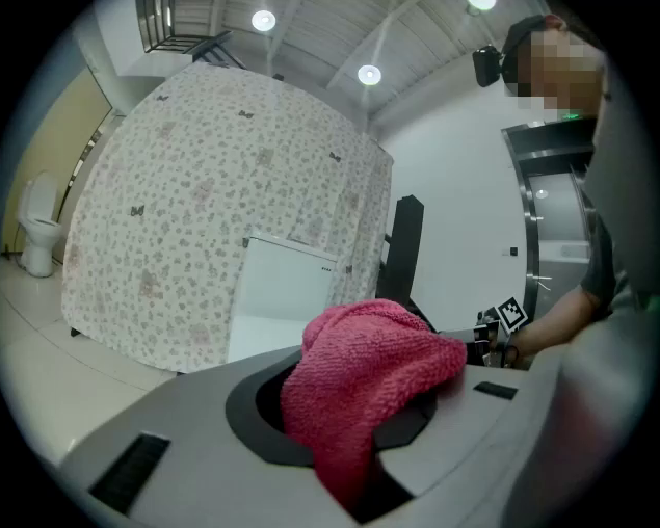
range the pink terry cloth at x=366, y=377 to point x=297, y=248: 0.532 meters
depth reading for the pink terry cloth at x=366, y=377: 0.061 meters
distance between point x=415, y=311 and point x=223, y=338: 2.196 meters
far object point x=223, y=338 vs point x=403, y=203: point x=403, y=203
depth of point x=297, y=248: 0.564 meters
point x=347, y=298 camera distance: 1.011 meters
